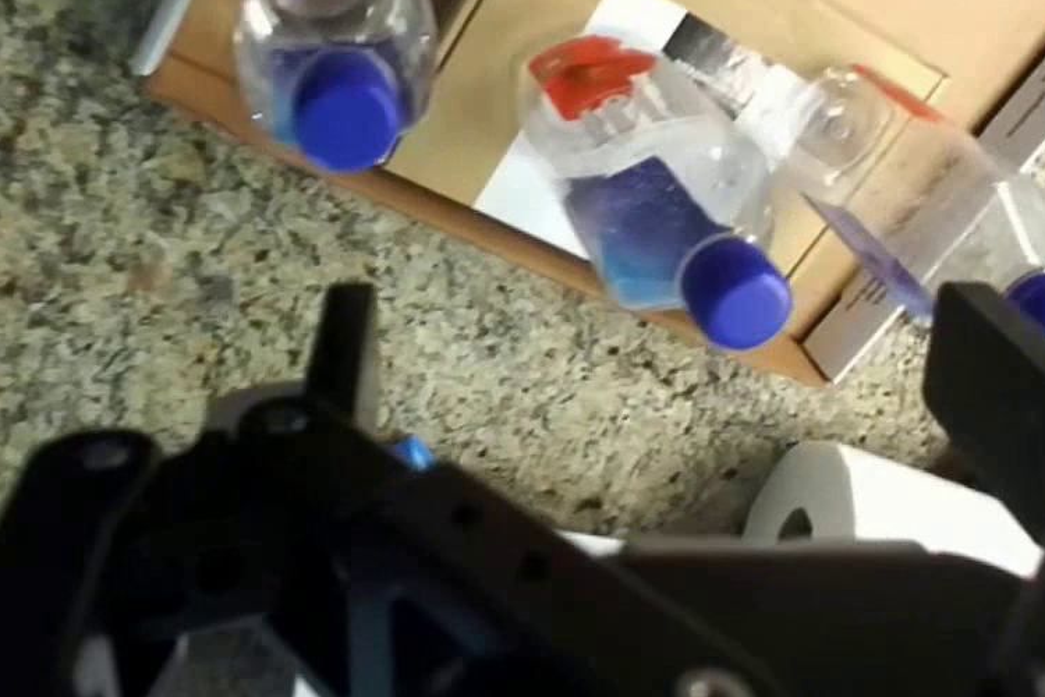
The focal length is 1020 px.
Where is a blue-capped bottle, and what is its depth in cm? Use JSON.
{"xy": [335, 35], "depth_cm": 30.8}
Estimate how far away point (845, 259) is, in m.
0.580
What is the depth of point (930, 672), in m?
0.082
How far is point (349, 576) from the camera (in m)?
0.097
